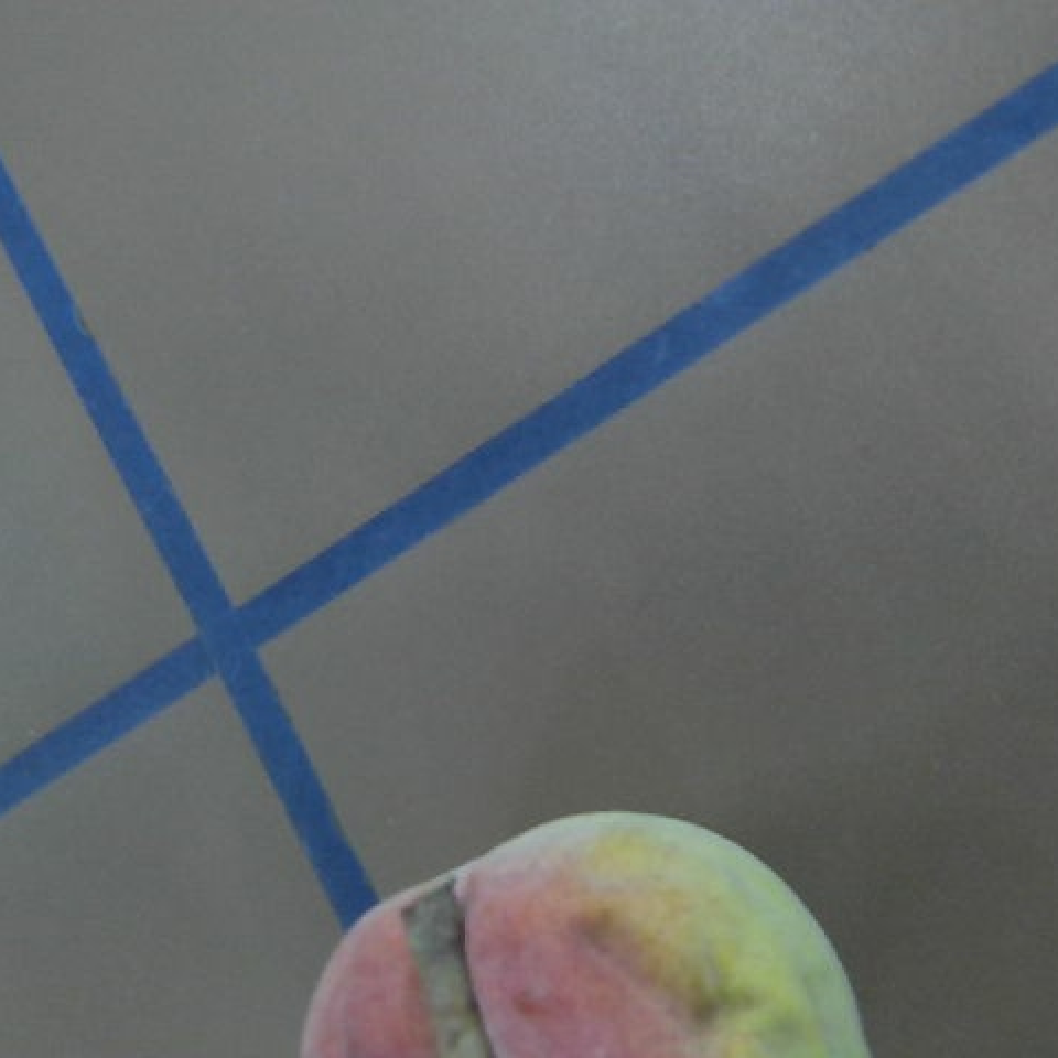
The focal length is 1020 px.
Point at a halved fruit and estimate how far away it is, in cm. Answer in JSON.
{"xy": [587, 946], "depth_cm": 13.0}
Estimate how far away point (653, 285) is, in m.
0.20
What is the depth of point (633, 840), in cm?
14.6
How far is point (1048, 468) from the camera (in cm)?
17.6
